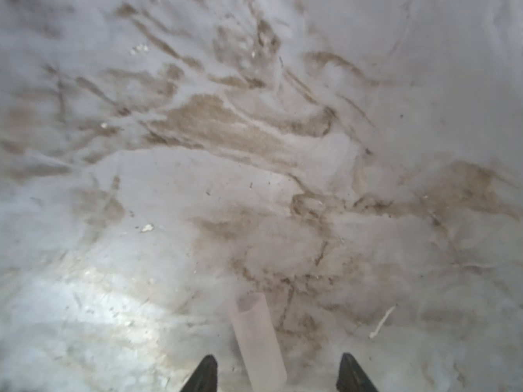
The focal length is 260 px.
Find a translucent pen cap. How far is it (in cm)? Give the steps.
Pixel: (257, 345)
Edge pixels: (240, 351), (277, 340)
Apparent size = √((277 − 240)² + (351 − 340)²) = 39 px
Physical size ≈ 1.7 cm
Distance from the camera = focal length × physical size / apparent size = 260 × 1.7 / 39 = 11.3 cm
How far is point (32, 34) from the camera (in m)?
0.084
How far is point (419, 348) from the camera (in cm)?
13.1
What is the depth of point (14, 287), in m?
0.092
